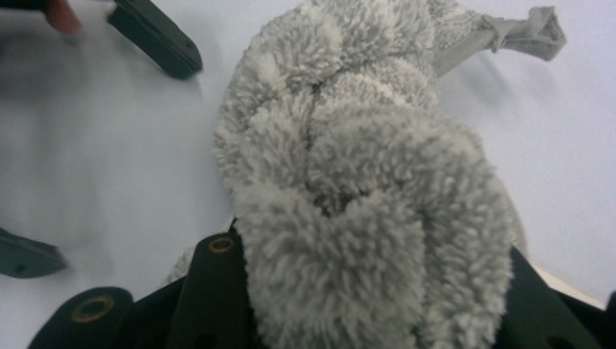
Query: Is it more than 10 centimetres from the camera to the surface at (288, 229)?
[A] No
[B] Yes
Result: [A]
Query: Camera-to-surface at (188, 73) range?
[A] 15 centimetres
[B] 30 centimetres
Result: [A]
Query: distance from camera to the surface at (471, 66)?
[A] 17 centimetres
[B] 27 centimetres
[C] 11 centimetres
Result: [A]
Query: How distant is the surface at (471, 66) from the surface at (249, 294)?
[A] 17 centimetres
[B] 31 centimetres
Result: [A]
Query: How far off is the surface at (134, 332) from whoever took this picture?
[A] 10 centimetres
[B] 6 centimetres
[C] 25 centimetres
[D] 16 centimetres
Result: [B]
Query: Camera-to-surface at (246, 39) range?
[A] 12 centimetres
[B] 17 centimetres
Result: [B]
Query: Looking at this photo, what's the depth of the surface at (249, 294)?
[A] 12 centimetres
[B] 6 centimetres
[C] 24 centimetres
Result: [B]
